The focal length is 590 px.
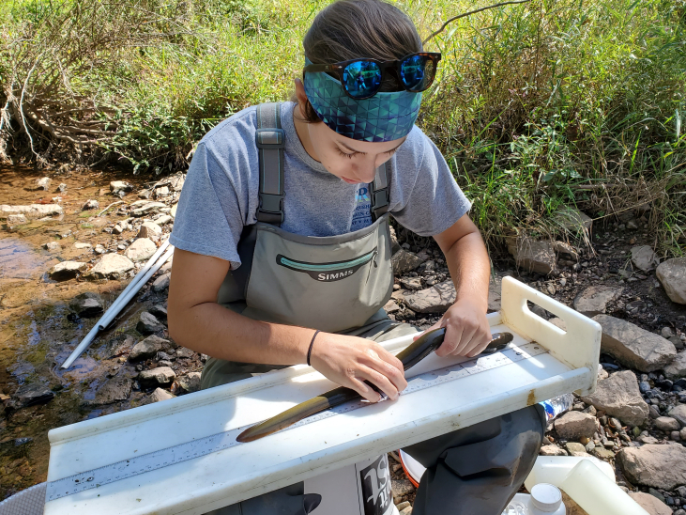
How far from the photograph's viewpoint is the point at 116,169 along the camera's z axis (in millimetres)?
5962

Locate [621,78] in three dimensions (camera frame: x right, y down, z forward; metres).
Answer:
(1.71, -1.09, 3.60)

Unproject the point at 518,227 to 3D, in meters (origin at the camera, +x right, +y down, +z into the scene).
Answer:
(1.03, -0.17, 3.45)

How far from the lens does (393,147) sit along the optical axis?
1.68 metres

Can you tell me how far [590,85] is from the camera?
3676 mm

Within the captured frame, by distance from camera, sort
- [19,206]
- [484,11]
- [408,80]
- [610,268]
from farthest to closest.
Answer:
1. [19,206]
2. [484,11]
3. [610,268]
4. [408,80]

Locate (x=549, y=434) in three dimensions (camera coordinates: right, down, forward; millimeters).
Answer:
(888, 761, 2535)

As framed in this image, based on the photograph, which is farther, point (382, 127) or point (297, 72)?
point (297, 72)

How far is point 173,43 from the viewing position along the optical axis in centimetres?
670

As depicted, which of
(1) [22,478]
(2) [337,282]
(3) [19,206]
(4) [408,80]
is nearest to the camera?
(4) [408,80]

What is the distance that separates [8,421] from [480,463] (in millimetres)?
2244

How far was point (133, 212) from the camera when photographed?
4.93 metres

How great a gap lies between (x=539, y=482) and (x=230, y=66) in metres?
4.63

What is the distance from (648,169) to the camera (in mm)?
3531

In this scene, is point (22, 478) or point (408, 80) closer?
point (408, 80)

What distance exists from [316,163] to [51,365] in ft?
6.94

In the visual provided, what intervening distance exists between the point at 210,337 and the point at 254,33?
6.18 metres

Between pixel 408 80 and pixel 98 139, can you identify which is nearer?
pixel 408 80

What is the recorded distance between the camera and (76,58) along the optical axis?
243 inches

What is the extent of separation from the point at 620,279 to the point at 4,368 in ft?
11.1

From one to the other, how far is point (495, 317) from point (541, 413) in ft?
1.40

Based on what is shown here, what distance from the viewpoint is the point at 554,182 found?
357 centimetres

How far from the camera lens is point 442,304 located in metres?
3.30
